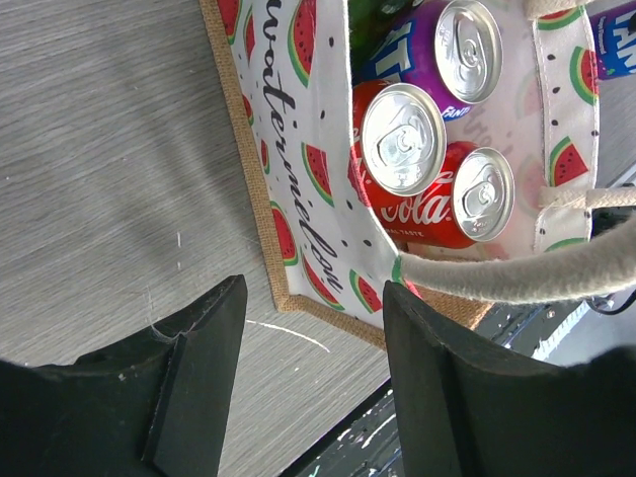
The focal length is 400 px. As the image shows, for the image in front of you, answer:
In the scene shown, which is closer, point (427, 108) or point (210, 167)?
point (427, 108)

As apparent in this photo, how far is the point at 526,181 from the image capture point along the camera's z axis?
0.248 meters

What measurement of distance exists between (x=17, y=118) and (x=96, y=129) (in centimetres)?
3.7

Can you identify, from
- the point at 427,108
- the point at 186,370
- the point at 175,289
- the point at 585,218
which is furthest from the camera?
the point at 175,289

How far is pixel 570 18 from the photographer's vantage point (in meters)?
0.207

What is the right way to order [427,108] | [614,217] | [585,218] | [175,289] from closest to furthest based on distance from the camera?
[427,108] < [585,218] < [175,289] < [614,217]

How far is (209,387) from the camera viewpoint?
0.330ft

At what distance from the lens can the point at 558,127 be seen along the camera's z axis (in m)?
0.231

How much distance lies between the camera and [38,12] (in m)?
0.209

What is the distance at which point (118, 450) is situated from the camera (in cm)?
6.0

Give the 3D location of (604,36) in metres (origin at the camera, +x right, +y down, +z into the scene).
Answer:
(0.272, -0.191, 0.372)

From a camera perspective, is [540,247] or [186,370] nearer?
[186,370]

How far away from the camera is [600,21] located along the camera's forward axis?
0.376 meters

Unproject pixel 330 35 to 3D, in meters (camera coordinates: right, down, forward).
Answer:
(0.004, -0.070, 0.136)

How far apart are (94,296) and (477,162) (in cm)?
23.5

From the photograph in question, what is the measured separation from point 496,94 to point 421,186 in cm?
10.8

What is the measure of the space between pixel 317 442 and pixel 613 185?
1.675 feet

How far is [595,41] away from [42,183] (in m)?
0.479

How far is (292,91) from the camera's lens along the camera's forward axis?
0.559 ft

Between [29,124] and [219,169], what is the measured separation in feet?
0.345

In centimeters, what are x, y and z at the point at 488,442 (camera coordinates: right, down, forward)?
(2.7, 3.2, 6.1)

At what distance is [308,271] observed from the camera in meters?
0.254

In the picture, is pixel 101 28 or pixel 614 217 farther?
pixel 614 217
